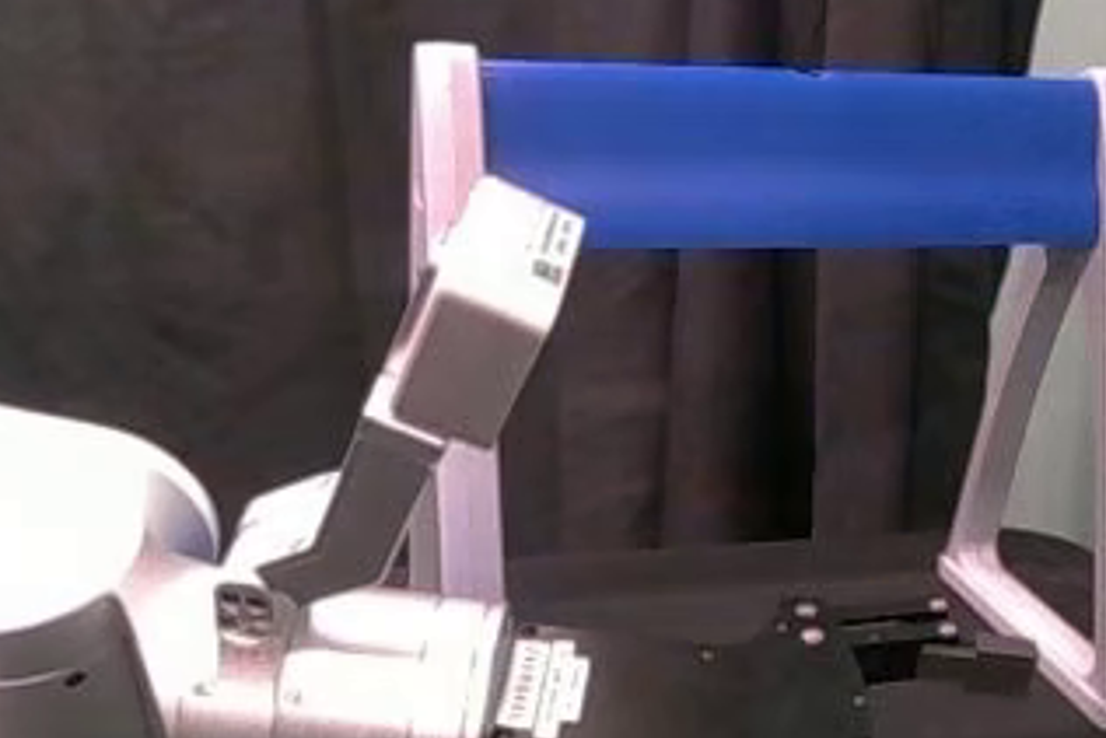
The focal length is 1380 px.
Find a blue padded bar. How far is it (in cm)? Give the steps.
Position in the image: (673, 155)
Opposite edges: (786, 244), (791, 70)
Size in the image = √((791 - 786)² + (244 - 70)²) = 174 px
Physical size ≈ 6.8 cm
Distance from the camera = focal length × physical size / size in the image = 1380 × 6.8 / 174 = 53.9 cm
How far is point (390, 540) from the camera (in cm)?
31.2
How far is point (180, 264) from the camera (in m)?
1.17
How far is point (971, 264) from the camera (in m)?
0.90
